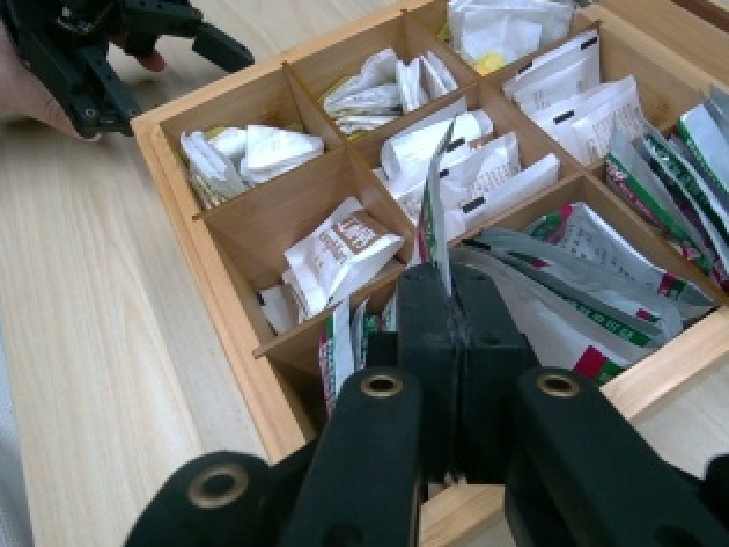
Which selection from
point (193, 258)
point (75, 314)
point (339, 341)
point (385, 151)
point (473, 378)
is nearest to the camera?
point (473, 378)

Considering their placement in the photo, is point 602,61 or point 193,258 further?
point 602,61

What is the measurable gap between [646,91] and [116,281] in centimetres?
29.4

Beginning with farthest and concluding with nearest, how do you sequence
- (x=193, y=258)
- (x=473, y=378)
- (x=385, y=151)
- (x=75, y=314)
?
(x=75, y=314)
(x=385, y=151)
(x=193, y=258)
(x=473, y=378)

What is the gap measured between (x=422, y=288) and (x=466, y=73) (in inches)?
6.62

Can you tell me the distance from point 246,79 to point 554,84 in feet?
0.495

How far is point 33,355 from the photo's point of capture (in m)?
0.277

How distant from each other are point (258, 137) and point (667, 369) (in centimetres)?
20.5

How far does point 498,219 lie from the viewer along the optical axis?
184 millimetres

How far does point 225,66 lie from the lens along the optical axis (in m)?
0.362

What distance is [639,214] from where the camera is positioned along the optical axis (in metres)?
0.179

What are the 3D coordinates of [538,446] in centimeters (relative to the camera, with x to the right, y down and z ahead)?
(2.2, 2.2, 6.3)

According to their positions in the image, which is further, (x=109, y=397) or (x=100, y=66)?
(x=100, y=66)

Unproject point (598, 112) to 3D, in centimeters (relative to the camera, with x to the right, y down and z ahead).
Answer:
(10.7, -7.4, 22.3)

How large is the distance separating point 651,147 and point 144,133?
220 mm

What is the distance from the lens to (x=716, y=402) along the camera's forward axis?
207mm

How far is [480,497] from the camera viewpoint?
0.138m

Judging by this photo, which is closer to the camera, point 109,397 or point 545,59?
point 545,59

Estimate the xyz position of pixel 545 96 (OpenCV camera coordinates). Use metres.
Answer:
(0.088, -0.086, 0.237)

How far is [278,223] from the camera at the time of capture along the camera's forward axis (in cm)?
23.3

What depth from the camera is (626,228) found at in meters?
0.179

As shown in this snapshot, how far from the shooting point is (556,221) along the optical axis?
18.2 centimetres

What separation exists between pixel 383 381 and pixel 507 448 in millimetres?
23
